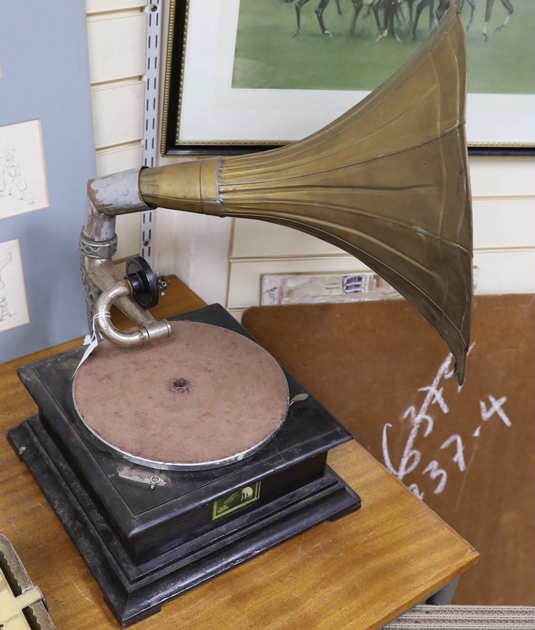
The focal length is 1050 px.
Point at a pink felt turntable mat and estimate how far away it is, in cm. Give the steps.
Position in the image: (182, 395)
Endpoints: (74, 396), (286, 393)
Span in the image = sqrt((286 - 74)^2 + (396 - 393)^2) = 212 px
Physical span: about 25.9 cm
Distance from the camera = focal length * physical span / span in the image = 1050 * 25.9 / 212 = 128.3 cm
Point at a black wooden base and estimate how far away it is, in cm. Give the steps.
Position in the image: (184, 508)
Endpoints: (38, 483), (358, 506)
Span in the image = sqrt((358 - 38)^2 + (506 - 483)^2) = 321 px
Physical span: about 38.6 cm
Distance from the camera = focal length * physical span / span in the image = 1050 * 38.6 / 321 = 126.3 cm
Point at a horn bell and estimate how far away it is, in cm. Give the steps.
Position in the image: (368, 186)
Endpoints: (142, 175), (469, 191)
Span in the image = sqrt((469 - 142)^2 + (191 - 175)^2) = 327 px
Physical span: about 38.3 cm
Distance from the camera = focal length * physical span / span in the image = 1050 * 38.3 / 327 = 123.0 cm
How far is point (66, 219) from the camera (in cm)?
147.2
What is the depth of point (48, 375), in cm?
133.0
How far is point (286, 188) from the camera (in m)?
1.248
